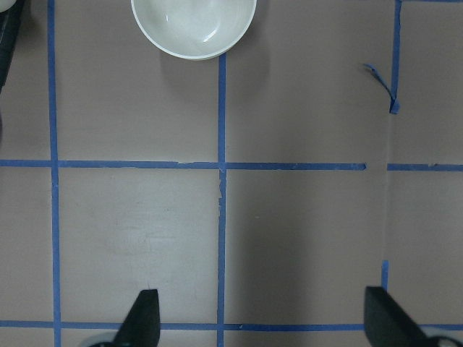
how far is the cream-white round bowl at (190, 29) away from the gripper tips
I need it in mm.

405

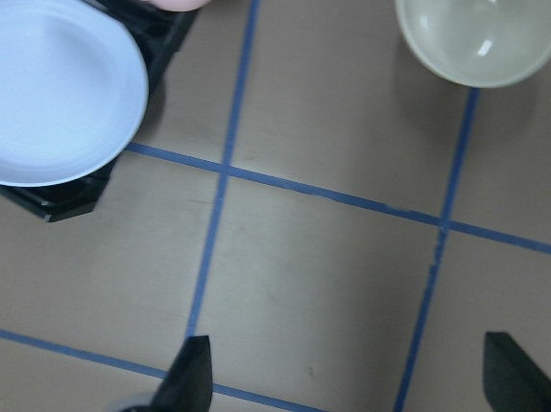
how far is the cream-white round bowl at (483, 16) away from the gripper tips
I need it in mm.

411

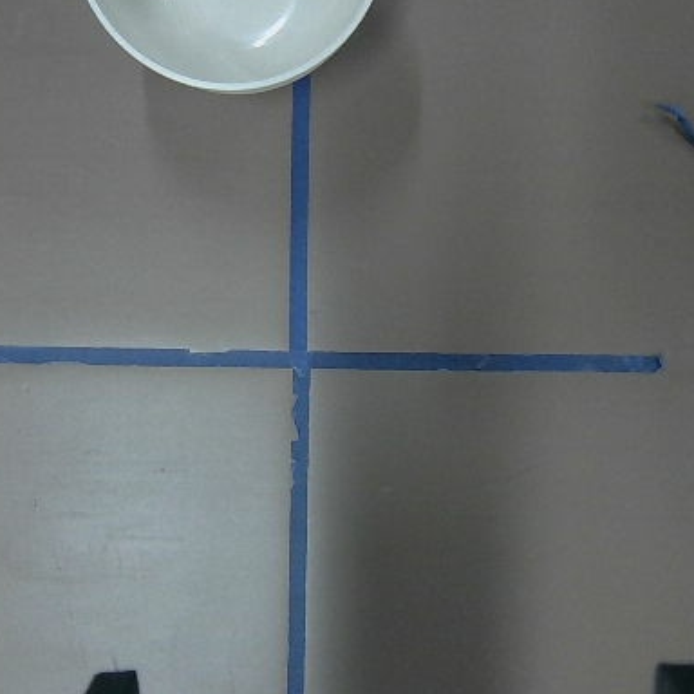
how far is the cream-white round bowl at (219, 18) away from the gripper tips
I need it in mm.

402

